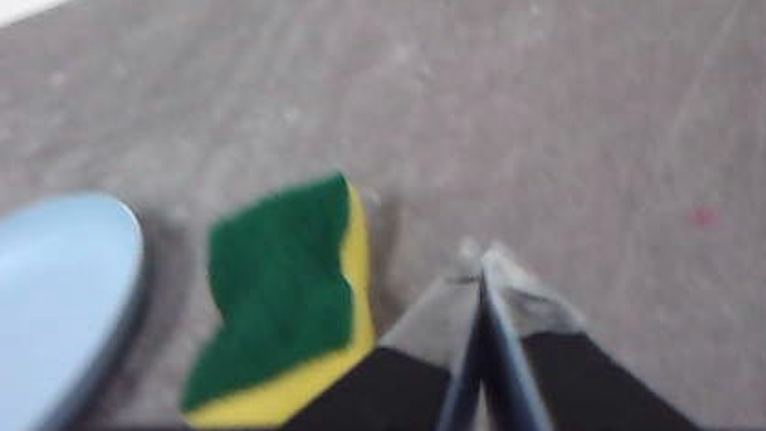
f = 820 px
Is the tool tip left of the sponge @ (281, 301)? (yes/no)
No.
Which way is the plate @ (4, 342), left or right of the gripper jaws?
Left.
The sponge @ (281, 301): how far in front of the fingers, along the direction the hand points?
149mm.
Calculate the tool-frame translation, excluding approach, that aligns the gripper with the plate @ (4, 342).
235mm left, then 181mm down.
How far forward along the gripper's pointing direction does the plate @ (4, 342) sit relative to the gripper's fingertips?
225mm.
